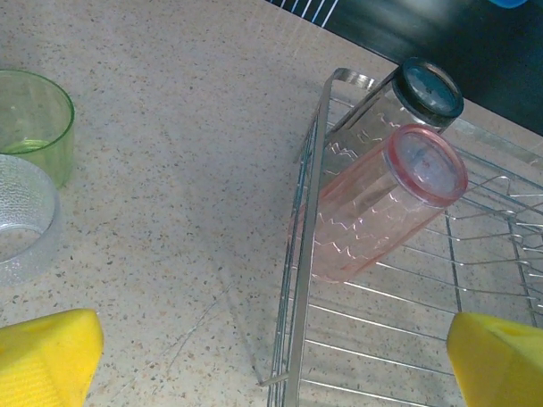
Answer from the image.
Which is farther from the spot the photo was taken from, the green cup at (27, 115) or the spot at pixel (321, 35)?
The spot at pixel (321, 35).
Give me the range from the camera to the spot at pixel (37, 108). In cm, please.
Roughly 27.0cm.
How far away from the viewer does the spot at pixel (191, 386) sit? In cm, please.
Roughly 26.0cm.
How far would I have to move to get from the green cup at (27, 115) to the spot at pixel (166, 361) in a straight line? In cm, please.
Roughly 22.5cm.
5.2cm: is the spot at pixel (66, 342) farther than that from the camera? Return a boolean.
True
